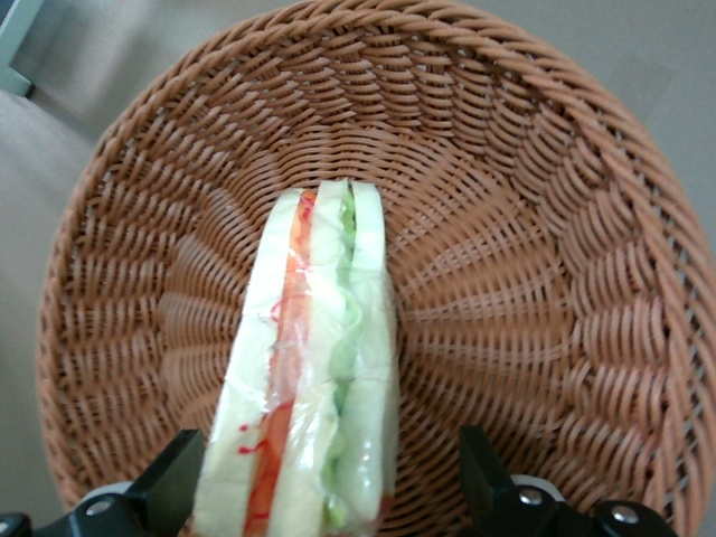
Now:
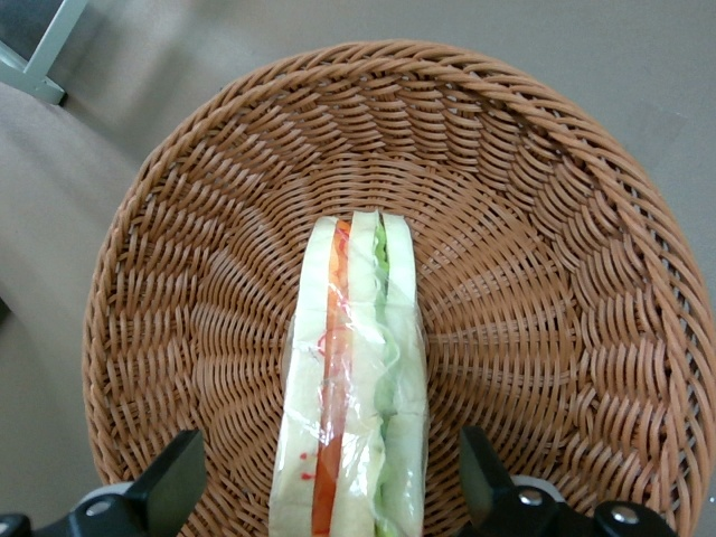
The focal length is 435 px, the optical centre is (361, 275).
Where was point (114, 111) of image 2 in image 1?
[82, 100]
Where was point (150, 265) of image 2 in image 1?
[111, 251]
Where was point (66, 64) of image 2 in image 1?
[33, 56]
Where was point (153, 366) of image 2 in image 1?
[116, 359]
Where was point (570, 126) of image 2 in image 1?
[545, 68]
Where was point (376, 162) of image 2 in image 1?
[346, 133]
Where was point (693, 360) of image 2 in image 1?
[694, 316]
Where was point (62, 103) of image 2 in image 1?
[28, 95]
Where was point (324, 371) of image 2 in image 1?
[276, 339]
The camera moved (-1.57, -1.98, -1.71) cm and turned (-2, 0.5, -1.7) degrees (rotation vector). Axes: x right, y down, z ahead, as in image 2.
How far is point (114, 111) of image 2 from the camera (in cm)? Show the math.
In image 1: (82, 100)
Lens distortion: small
Without the rotation = (82, 100) rotated by (2, -0.5, 1.7) degrees = (78, 73)
Disparity in y = 73 − 111 = -38 px
Pixels from centre = 73 − 275 = -202 px
Depth = (focal length × move down − pixels from centre × move ahead) ÷ disparity = (435 × (-1.98) − (-202) × (-1.71)) ÷ (-38) = (-861.3 − 345.42) ÷ (-38) = -1206.72 ÷ (-38) = 31.8 cm
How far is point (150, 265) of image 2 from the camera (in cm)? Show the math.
In image 1: (111, 251)
Lens distortion: small
Without the rotation = (111, 251) rotated by (2, -0.5, 1.7) degrees = (106, 228)
Disparity in x = 106 − 150 = -44 px
Pixels from centre = 106 − 361 = -255 px
Depth = (focal length × move right − pixels from centre × move ahead) ÷ disparity = (435 × (-1.57) − (-255) × (-1.71)) ÷ (-44) = (-682.95 − 436.05) ÷ (-44) = -1119 ÷ (-44) = 25.4 cm
